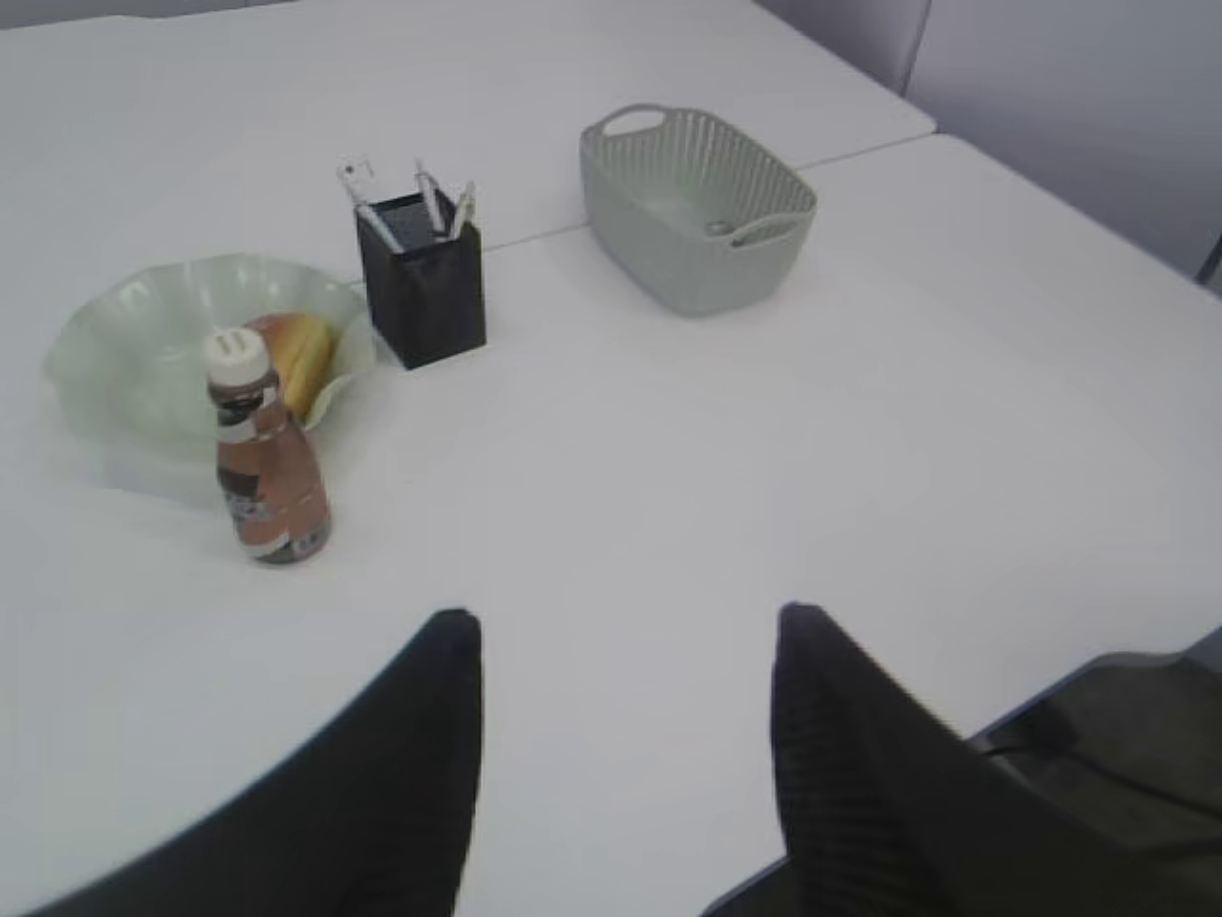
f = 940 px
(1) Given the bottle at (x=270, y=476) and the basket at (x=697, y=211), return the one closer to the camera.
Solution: It looks like the bottle is nearer.
